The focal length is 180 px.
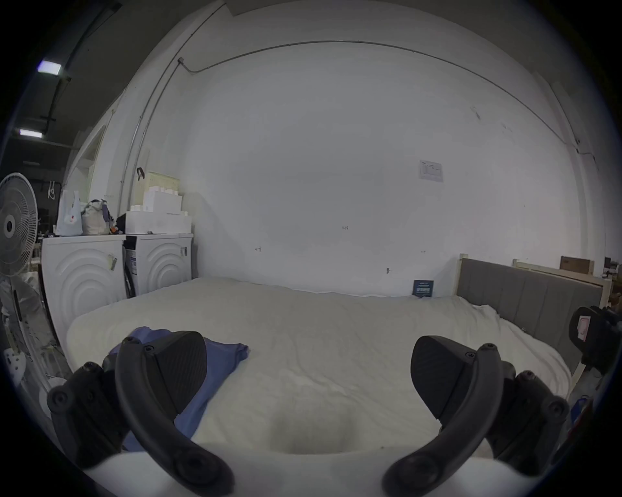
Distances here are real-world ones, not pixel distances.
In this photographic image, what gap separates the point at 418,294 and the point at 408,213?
60.9 cm

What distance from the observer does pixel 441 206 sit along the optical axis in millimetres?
1161

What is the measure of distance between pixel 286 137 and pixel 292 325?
4.452 feet

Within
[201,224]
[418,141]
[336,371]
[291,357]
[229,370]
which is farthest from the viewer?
[201,224]

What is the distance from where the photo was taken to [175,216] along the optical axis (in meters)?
1.156

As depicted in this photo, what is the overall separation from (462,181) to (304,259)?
1459mm

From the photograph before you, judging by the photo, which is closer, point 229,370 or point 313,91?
point 229,370

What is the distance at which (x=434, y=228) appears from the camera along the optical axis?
1181 millimetres

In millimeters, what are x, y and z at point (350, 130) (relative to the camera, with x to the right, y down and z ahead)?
(307, -930, 1224)

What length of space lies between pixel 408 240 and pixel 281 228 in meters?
0.939

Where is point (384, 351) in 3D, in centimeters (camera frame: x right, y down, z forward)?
(24.9, 35.1, 53.7)

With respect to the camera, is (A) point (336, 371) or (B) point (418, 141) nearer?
(A) point (336, 371)

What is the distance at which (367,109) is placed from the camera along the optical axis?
1.188 metres

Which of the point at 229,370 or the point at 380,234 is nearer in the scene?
the point at 229,370

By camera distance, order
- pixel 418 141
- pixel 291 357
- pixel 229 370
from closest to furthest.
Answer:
pixel 229 370 < pixel 291 357 < pixel 418 141

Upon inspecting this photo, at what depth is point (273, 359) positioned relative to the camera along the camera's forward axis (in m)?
0.482

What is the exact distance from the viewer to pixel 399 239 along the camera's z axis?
1.225 m

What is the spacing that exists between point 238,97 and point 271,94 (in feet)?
1.242

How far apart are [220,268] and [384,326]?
1304 mm

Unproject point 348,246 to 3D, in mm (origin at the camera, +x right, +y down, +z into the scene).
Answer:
(263, -18, 1276)

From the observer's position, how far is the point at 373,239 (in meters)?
1.251

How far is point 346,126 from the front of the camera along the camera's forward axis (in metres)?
1.224

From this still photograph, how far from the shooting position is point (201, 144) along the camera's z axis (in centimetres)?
141.2
